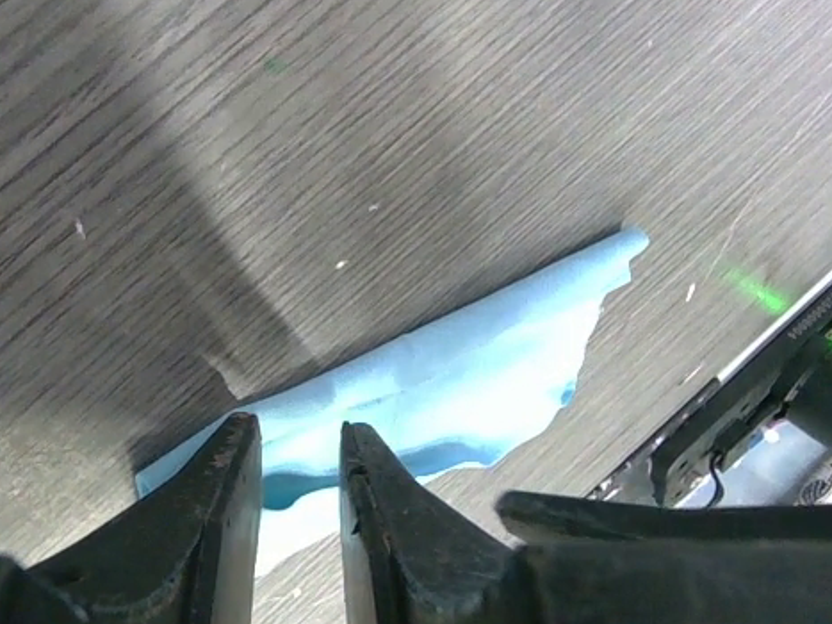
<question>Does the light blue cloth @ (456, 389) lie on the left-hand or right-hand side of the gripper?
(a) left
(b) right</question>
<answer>(b)</answer>
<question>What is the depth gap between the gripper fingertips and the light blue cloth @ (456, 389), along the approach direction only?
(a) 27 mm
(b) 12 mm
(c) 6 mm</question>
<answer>(a)</answer>
